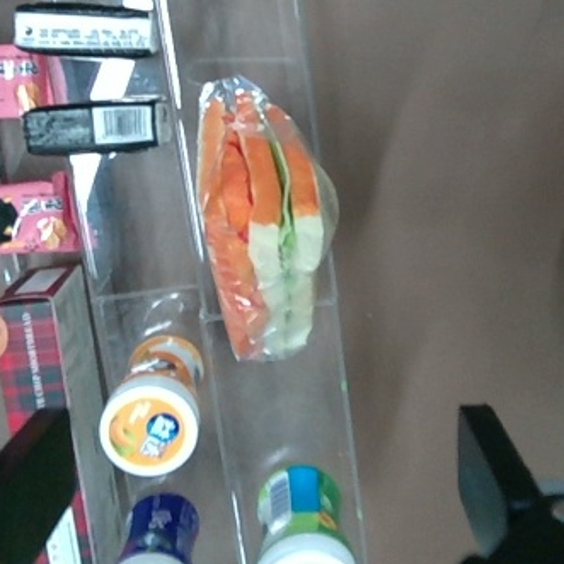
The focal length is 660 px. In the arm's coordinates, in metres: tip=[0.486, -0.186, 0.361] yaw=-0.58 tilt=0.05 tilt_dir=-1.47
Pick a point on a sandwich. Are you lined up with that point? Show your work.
Sandwich: pixel (258, 220)
Spot straight below the gripper: (281, 259)
Gap right in the image ≈ -0.009 m
Gap up in the image ≈ 0.021 m
Image right, in the arm's axes = (cos(yaw), sin(yaw)) = (cos(-0.58), sin(-0.58)) = (0.836, -0.548)
Image up, in the arm's axes = (-sin(yaw), cos(yaw)) = (0.548, 0.836)
Move = gap right × image right + gap up × image up = -0.009 × (0.836, -0.548) + 0.021 × (0.548, 0.836) = (0.004, 0.022) m
Target = tip + move = (0.486, -0.186) + (0.004, 0.022) = (0.490, -0.164) m
Length of the move = √(0.004² + 0.022²) = 0.022 m
Lined up (within 0.02 m)? 0.022 ≥ 0.02, so no
